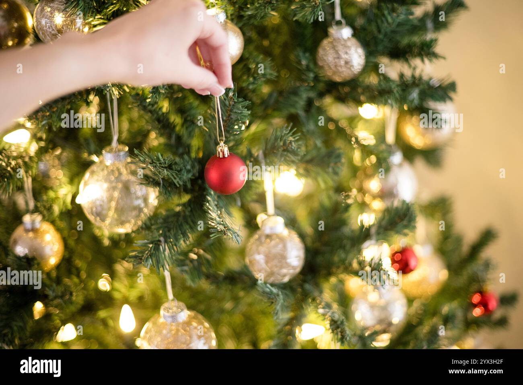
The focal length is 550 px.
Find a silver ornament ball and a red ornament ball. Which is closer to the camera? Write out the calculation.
Silver ornament ball: at (275, 252), depth ≈ 57.4 cm
Red ornament ball: at (226, 174), depth ≈ 49.4 cm
Depths: 49.4 < 57.4
Closer: red ornament ball
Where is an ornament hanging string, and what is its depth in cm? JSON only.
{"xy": [167, 276], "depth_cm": 56.0}
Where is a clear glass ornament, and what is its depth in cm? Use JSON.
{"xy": [116, 193], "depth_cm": 53.3}
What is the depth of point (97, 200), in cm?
53.4
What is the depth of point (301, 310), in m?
0.608
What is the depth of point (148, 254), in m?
0.505
